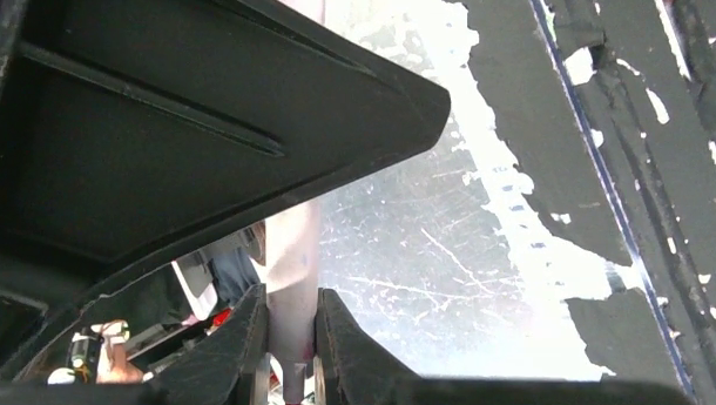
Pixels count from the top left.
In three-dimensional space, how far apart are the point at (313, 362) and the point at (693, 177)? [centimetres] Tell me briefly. The estimated distance from the point at (693, 177) to the point at (313, 362) is 16.5 centimetres.
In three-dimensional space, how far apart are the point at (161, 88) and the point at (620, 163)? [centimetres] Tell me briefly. The estimated distance from the point at (620, 163) to the point at (161, 88) is 19.6 centimetres.
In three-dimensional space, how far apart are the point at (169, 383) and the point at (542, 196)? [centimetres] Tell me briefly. The estimated distance from the point at (542, 196) to the point at (169, 383) is 22.1 centimetres.
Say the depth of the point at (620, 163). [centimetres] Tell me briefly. Looking through the camera, the point at (620, 163) is about 22.2 centimetres away.
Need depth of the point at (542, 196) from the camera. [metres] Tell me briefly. The point at (542, 196) sits 0.257 metres from the camera.
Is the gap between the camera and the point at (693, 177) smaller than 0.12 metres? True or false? False.
